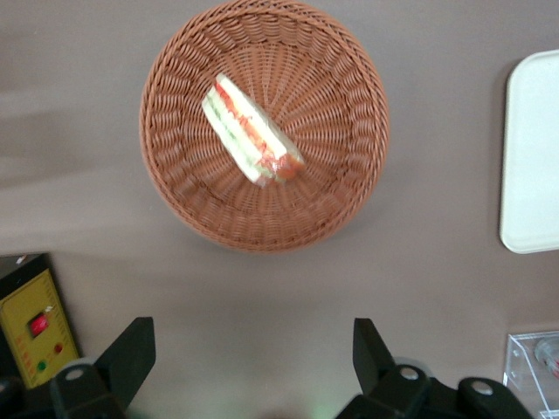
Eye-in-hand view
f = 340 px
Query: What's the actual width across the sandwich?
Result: It measures about 5.5 cm.
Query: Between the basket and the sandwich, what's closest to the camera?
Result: The sandwich, it seems.
